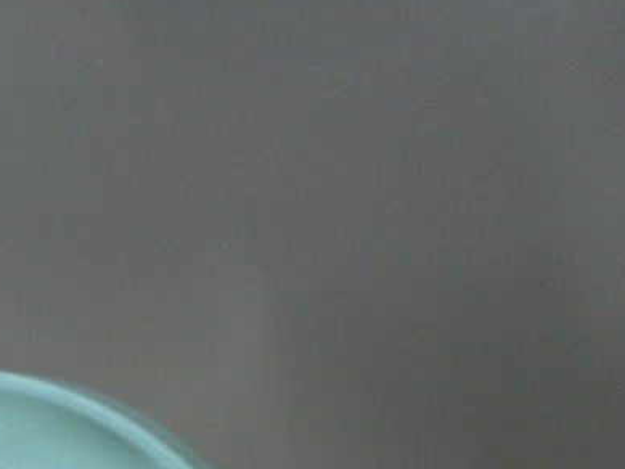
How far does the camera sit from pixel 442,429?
Roughly 308 millimeters from the viewpoint.
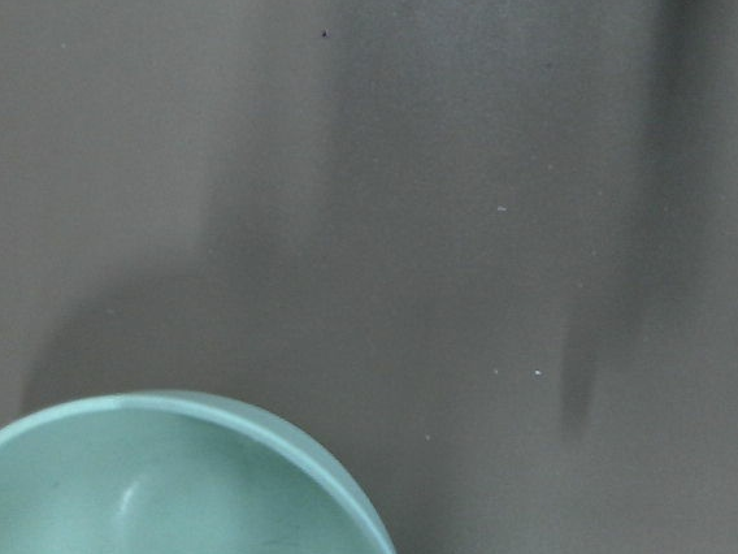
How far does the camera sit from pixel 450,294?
Roughly 191 millimeters from the viewpoint.
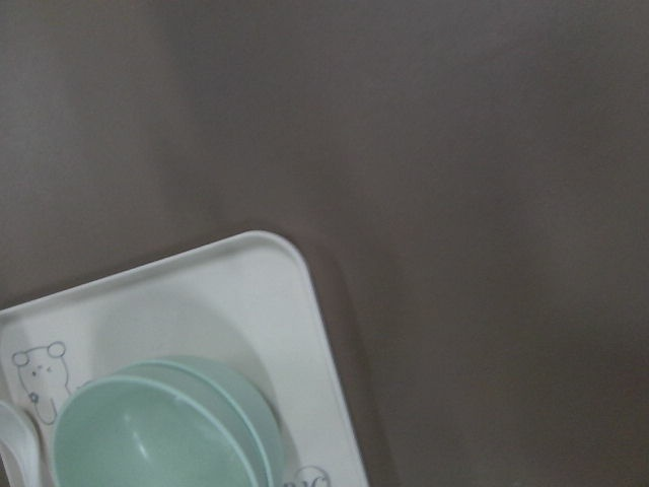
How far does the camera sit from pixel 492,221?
Roughly 258 millimeters from the viewpoint.
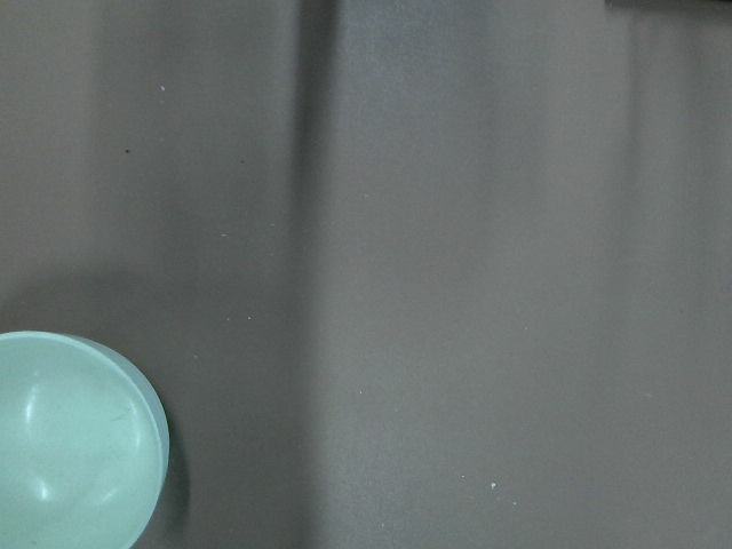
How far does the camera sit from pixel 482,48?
Roughly 317 millimeters from the viewpoint.
